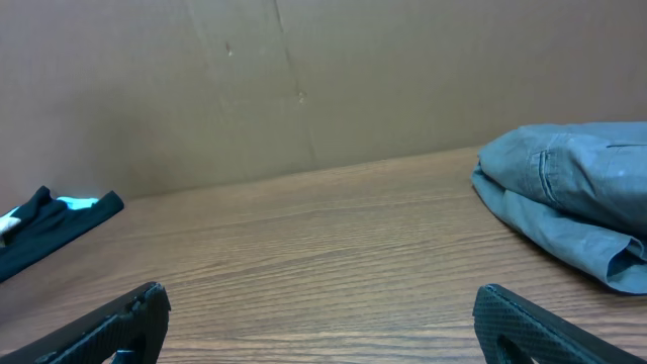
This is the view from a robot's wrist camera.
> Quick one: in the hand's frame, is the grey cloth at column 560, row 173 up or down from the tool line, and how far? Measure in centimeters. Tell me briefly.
You'd move 5.4 centimeters down.
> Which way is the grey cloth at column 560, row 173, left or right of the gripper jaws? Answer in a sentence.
Compared with the jaws, the grey cloth at column 560, row 173 is off to the right.
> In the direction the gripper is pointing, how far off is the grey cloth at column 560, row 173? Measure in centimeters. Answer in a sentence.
Measured along the approach axis, the fingertips are short of the grey cloth at column 560, row 173 by 22.2 centimeters.
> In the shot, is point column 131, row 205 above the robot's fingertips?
Yes.
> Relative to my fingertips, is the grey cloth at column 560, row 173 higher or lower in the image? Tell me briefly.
The grey cloth at column 560, row 173 is higher in the image.
